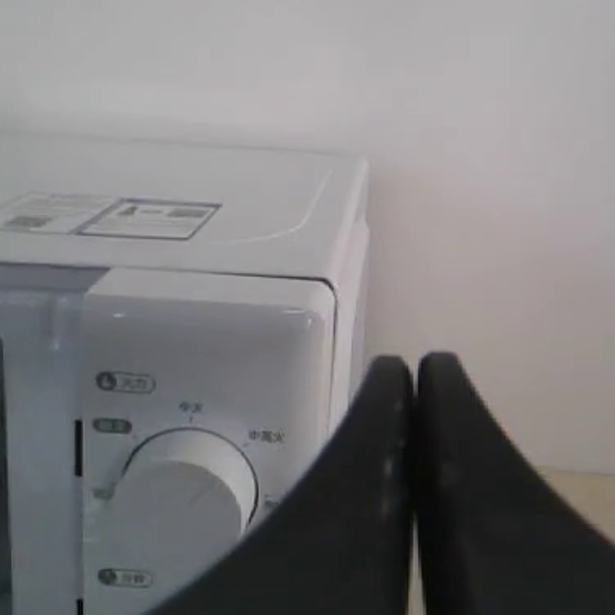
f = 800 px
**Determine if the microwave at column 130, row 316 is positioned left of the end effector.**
Yes

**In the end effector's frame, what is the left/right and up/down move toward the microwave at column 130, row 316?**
Left 0.093 meters; down 0.059 meters

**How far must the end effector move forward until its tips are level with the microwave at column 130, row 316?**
0.138 meters

